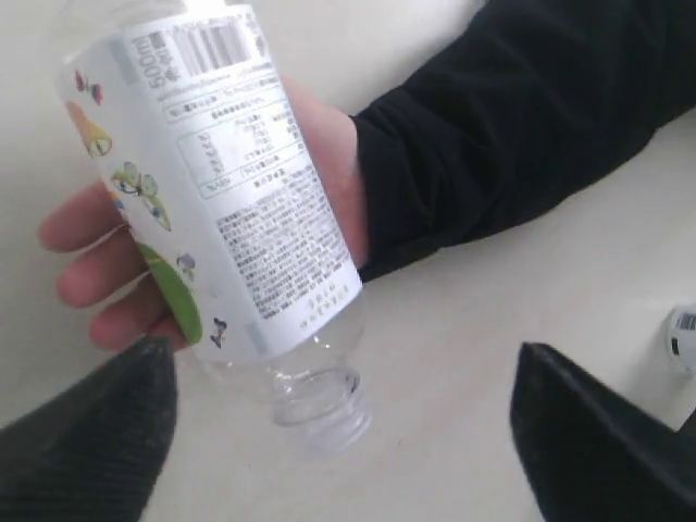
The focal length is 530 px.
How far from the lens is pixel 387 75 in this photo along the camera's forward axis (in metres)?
0.337

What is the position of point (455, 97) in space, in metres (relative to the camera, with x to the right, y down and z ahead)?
(0.050, -0.064, 0.248)

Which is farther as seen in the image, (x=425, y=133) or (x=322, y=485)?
(x=322, y=485)

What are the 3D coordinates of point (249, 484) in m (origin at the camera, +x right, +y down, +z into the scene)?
(-0.051, 0.131, 0.285)

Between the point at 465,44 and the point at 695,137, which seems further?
the point at 695,137

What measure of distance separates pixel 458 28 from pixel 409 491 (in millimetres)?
301

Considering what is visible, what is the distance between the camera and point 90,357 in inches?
9.95

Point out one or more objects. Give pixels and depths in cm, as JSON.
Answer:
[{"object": "palm", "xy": [327, 163], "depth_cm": 21.8}, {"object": "bottle", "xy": [219, 185], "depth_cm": 15.0}]

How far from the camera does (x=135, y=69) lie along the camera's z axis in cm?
13.9

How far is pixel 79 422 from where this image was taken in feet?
0.265

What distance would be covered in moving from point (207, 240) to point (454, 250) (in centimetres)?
23.3

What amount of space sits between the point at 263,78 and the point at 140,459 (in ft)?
0.344

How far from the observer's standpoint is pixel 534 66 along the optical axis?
0.846 feet

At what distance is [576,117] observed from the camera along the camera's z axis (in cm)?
26.3

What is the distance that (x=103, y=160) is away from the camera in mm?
152

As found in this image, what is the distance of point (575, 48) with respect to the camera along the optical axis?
25.4cm

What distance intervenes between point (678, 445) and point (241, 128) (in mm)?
122

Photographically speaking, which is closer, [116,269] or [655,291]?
[116,269]
